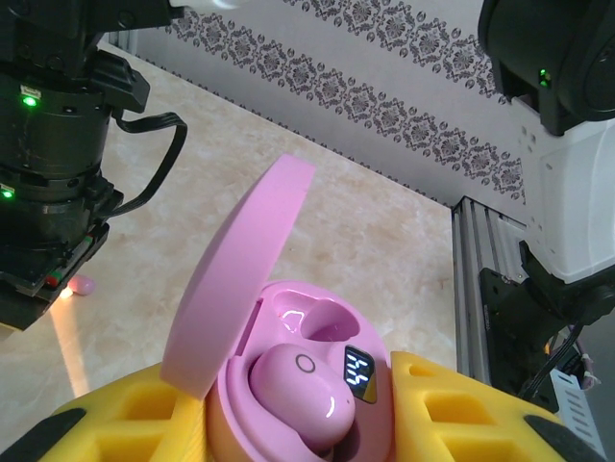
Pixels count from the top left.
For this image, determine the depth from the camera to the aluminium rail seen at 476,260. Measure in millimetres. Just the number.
557
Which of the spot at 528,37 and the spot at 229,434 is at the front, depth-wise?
spot at 229,434
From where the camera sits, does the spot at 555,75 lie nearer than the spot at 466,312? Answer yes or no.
Yes
